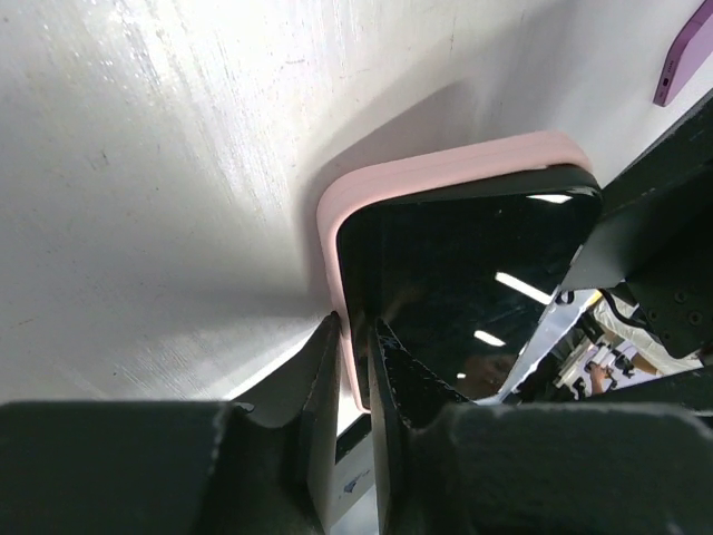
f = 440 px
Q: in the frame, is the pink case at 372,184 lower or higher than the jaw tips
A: higher
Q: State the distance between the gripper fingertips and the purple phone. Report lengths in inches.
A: 10.8
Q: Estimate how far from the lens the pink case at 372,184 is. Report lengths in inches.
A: 4.2
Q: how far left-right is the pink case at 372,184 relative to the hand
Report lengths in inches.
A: right 0.2
